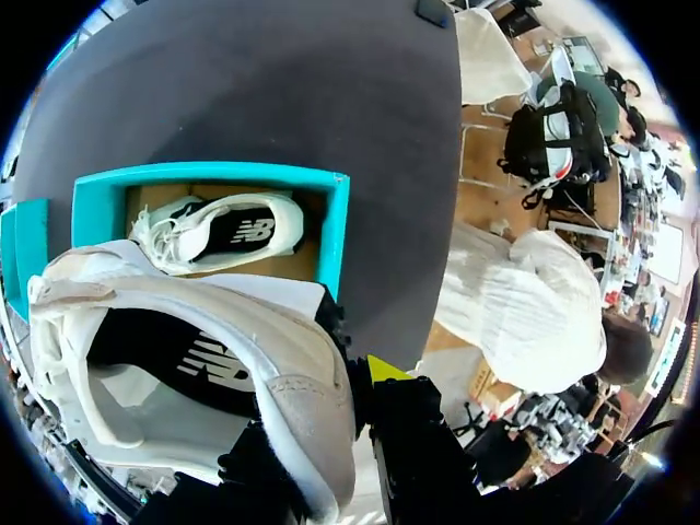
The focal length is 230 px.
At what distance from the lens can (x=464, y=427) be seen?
5.678ft

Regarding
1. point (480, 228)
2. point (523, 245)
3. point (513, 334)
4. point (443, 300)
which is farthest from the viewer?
point (480, 228)

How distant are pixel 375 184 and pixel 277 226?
0.20 meters

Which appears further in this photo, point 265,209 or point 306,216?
point 306,216

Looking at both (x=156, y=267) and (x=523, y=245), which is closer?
(x=156, y=267)

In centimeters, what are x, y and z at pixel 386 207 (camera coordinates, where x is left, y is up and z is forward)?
(-6.2, 9.7, 35.9)

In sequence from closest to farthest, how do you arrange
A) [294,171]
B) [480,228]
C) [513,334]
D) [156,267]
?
1. [294,171]
2. [156,267]
3. [513,334]
4. [480,228]

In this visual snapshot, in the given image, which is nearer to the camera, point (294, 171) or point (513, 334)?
point (294, 171)

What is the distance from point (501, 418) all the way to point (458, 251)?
6.090 feet

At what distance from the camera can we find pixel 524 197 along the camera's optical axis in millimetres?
916

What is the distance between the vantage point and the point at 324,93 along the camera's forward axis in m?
0.29

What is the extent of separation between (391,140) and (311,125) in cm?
13.1

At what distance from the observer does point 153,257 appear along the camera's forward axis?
215 millimetres

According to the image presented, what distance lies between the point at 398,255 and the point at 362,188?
126 millimetres

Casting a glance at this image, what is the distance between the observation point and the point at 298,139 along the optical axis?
12.00 inches

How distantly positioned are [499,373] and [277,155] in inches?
27.83

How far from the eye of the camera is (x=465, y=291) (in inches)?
23.34

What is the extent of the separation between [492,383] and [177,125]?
2288 mm

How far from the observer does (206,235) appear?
19.9 centimetres

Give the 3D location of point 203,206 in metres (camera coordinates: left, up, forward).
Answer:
(0.172, 0.074, 0.231)

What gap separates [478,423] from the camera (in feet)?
5.81

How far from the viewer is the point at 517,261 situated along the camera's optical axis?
468mm

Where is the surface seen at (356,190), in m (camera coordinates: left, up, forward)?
(-0.012, 0.119, 0.343)
